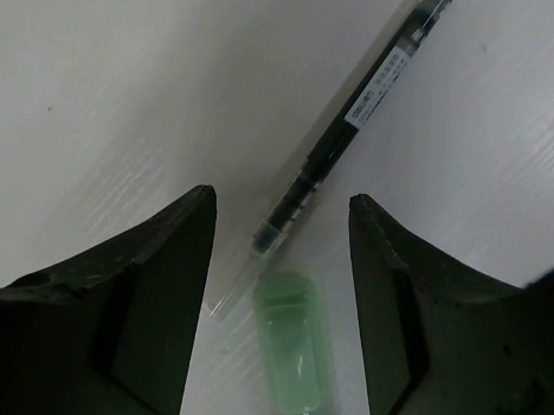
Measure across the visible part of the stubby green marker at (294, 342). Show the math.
True span ≈ 2.3 cm
Opposite edges: (264, 348), (324, 338)
Apparent span = √((324 - 264)² + (348 - 338)²) = 61 px
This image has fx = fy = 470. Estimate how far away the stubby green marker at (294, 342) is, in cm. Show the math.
Depth = focal length · true span / apparent span = 470 · 2.3 / 61 = 17.7 cm
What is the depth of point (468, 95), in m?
0.17
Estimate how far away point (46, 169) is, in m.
0.16
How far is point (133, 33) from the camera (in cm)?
15.9
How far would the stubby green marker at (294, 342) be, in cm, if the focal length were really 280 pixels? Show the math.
Depth = focal length · true span / apparent span = 280 · 2.3 / 61 = 10.6 cm
